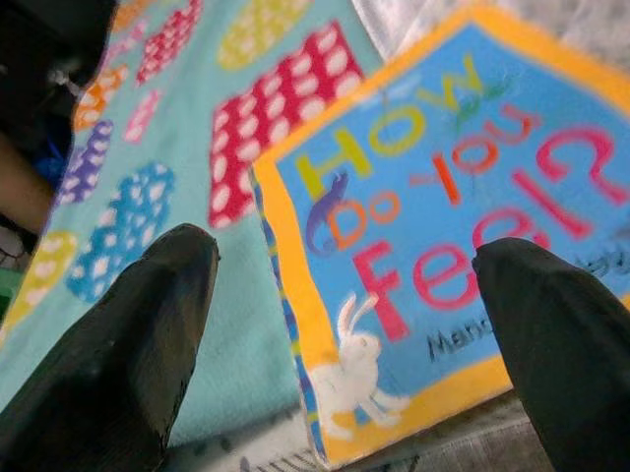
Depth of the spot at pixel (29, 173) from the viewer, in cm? Somewhere near 89.2 centimeters.
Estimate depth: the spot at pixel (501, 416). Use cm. Close to 12.9 centimeters.
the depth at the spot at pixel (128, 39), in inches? Its depth is about 28.6 inches.
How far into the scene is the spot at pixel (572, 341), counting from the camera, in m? About 0.066 meters.
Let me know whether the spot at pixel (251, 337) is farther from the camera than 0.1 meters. Yes.
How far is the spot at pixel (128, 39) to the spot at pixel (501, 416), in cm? My estimate is 82.8 centimeters.
